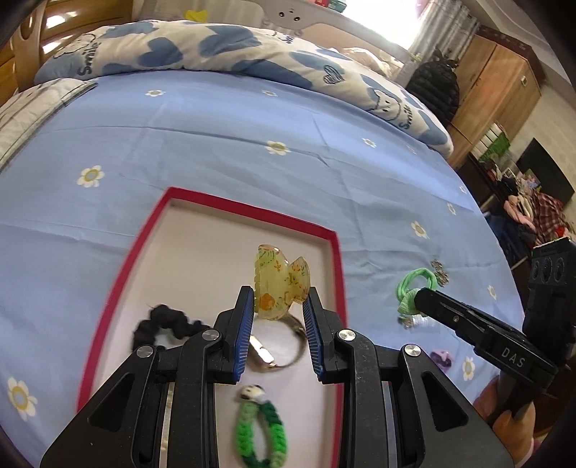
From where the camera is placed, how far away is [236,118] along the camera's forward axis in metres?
0.408

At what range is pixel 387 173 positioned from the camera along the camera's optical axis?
48.6cm

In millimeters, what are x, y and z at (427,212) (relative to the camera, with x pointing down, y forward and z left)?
(-62, 456, -370)

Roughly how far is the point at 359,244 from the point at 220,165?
0.770ft

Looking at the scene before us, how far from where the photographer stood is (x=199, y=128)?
351mm

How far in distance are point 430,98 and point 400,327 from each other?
2285mm

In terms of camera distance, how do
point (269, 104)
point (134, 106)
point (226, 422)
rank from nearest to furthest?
1. point (226, 422)
2. point (134, 106)
3. point (269, 104)

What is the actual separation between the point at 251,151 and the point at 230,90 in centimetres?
30.3

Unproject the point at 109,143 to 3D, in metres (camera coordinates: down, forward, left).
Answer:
(-0.156, 0.267, 0.279)

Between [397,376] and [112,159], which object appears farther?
[112,159]

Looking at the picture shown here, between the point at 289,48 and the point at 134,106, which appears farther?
the point at 289,48

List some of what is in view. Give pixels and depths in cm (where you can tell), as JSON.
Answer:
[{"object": "blue-and-white quilt", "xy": [202, 49]}, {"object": "black scrunchie", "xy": [164, 326], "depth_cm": 15.3}, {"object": "metal bangle", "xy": [284, 355]}, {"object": "red-rimmed box", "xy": [230, 208], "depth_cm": 25.4}, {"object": "green woven bracelet", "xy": [261, 428]}]

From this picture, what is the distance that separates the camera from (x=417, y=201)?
1.525 ft

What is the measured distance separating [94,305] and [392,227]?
44.1cm

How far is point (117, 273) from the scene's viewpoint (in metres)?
0.178

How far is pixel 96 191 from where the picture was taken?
21.6 centimetres

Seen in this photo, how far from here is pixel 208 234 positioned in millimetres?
241

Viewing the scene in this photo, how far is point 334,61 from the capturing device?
2.133 ft
